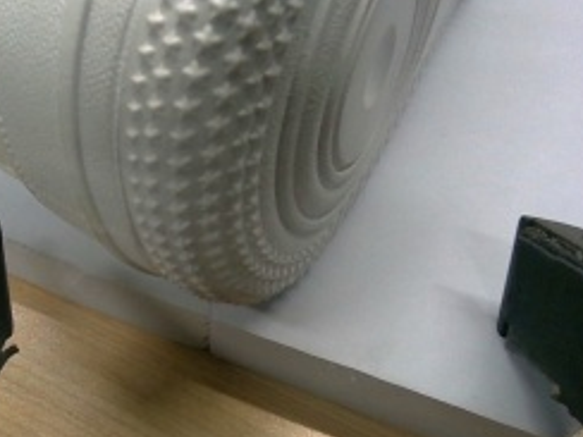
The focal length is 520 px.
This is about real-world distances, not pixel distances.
spatial distance point <168, 361> to point <275, 127> - 0.075 metres.
distance from camera to the wooden table at pixel <63, 411> - 0.108 metres.
estimated depth of point <412, 316> - 0.107 metres.
